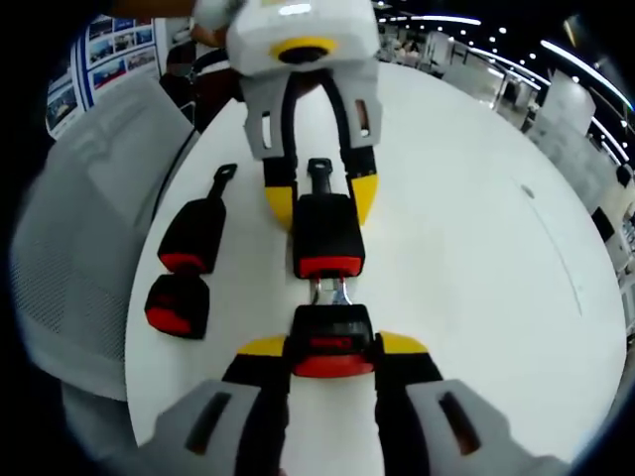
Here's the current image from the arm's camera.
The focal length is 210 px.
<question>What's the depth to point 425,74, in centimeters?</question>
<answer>92.7</answer>
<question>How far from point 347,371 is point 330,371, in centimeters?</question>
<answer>1.0</answer>
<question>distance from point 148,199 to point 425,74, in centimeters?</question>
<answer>155.4</answer>
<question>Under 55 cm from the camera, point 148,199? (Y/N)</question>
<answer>Y</answer>
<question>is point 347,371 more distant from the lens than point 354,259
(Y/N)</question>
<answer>N</answer>
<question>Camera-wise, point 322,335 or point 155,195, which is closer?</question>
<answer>point 322,335</answer>
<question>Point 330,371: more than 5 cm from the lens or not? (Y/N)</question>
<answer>Y</answer>
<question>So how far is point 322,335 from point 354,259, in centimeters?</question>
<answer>5.5</answer>
